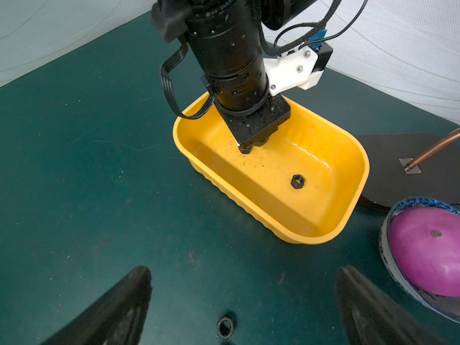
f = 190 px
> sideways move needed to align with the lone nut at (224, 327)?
left by 0.7 inches
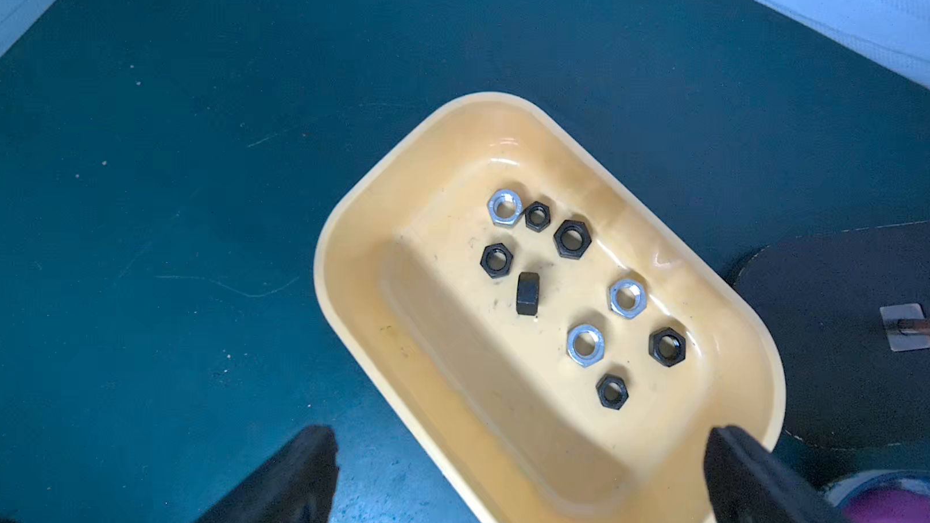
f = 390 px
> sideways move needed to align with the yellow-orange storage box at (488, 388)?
left by 0.6 inches
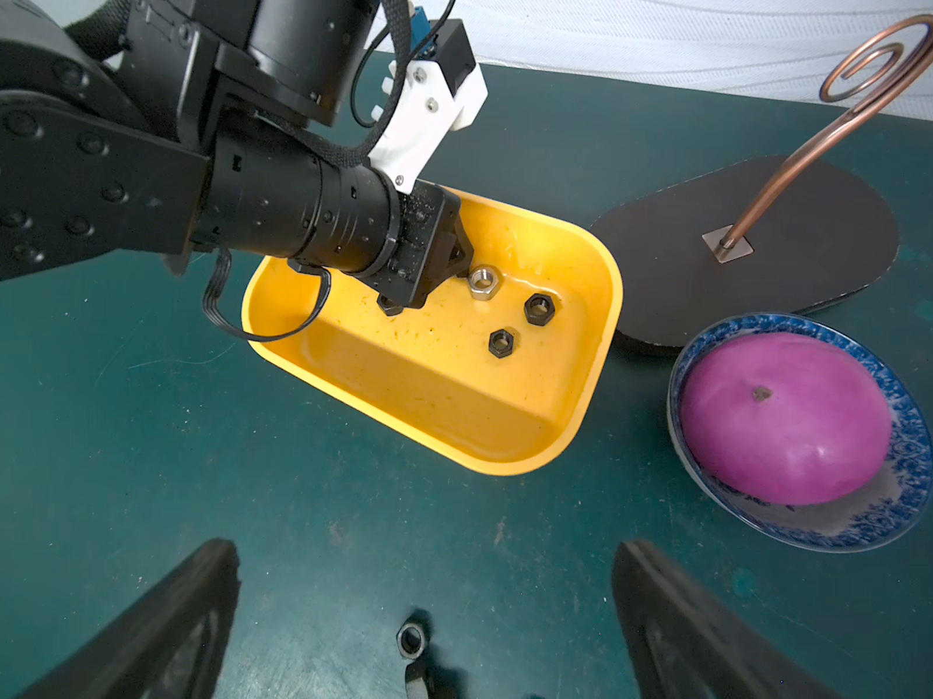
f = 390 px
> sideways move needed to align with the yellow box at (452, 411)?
right by 1.0 inches
